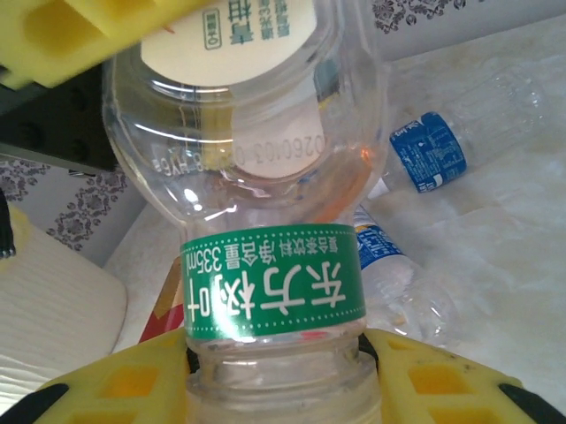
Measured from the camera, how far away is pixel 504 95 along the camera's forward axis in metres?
0.277

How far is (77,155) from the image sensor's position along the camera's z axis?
0.101m

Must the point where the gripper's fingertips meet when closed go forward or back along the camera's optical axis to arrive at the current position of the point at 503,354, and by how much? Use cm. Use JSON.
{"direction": "forward", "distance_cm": 13.4}

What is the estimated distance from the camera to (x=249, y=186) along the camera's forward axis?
69mm

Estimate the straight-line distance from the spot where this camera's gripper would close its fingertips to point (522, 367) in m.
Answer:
0.204

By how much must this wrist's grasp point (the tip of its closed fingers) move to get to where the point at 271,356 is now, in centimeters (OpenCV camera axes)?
(-0.3, -0.9, -2.9)

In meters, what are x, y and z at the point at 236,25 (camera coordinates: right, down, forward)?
(-0.009, -0.038, 0.068)

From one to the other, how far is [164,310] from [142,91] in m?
0.324

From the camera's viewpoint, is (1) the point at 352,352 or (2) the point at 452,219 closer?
(1) the point at 352,352

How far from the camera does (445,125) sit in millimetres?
290

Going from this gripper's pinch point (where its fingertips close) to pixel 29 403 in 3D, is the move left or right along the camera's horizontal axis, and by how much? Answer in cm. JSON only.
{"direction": "left", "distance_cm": 4.2}

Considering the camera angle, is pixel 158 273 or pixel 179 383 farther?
pixel 158 273

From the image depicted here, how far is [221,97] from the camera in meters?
0.068

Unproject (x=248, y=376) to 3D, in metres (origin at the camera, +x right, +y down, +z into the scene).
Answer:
(-0.007, 0.030, 0.065)

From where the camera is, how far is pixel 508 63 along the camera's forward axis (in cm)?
37.1

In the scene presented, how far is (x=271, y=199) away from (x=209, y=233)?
1.5cm

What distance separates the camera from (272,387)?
0.206 feet

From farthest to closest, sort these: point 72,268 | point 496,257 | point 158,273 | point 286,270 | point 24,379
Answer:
point 158,273, point 72,268, point 24,379, point 496,257, point 286,270

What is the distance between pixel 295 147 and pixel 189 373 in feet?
0.170

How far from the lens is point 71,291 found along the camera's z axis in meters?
0.458

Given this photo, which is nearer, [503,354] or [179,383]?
[179,383]

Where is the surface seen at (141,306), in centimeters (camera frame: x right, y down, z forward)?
(-20.6, 13.3, 50.5)

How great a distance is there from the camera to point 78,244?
67.8 cm

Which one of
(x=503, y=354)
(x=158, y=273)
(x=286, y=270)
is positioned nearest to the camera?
(x=286, y=270)

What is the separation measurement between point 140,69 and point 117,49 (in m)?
0.011

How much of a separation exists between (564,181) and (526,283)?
0.301ft
